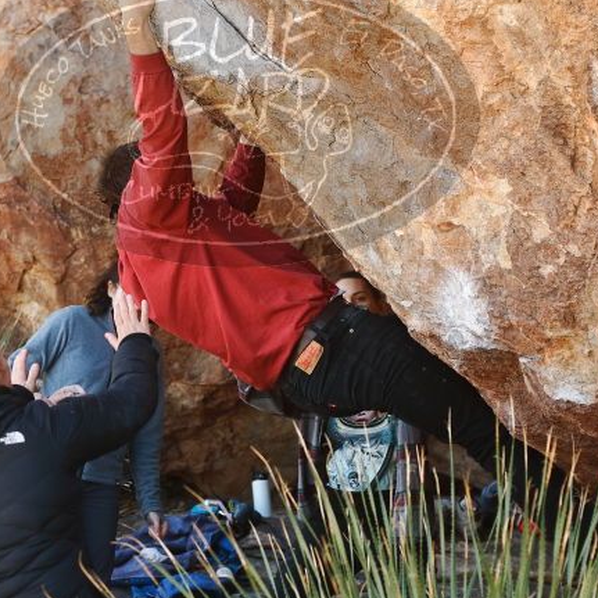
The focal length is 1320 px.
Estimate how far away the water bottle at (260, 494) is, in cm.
636.3
